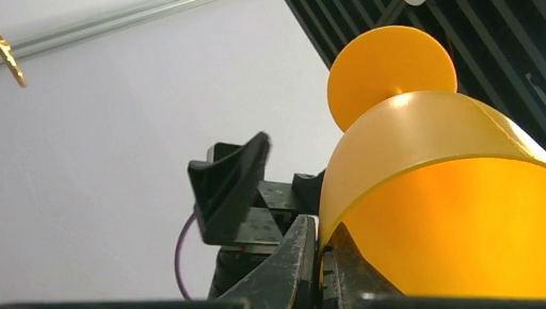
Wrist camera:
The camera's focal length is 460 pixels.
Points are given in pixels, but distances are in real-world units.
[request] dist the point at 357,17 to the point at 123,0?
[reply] 177.9 centimeters
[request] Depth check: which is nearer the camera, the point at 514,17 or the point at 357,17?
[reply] The point at 514,17
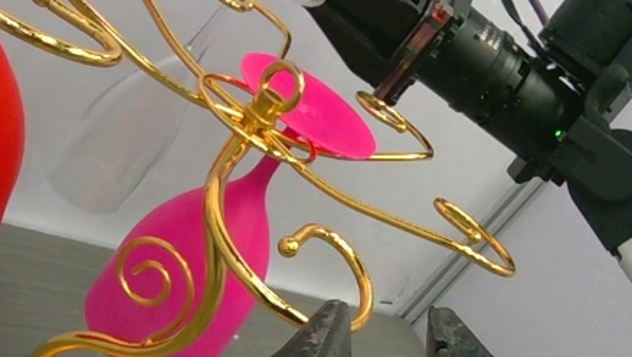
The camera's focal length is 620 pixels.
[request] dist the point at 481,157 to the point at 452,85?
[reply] 51.8 centimeters
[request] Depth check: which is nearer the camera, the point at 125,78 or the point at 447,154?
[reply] The point at 125,78
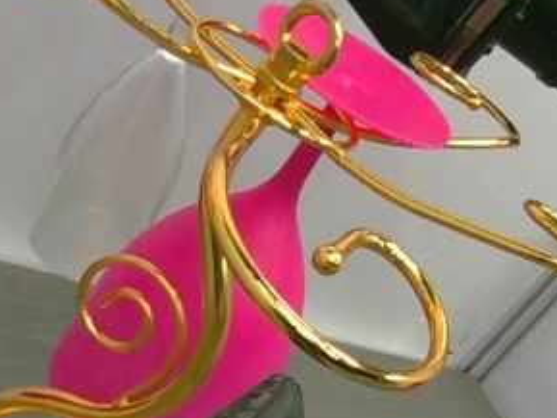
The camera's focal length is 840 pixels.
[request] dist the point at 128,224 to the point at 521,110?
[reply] 37.5 centimeters
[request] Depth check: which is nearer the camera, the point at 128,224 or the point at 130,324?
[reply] The point at 130,324
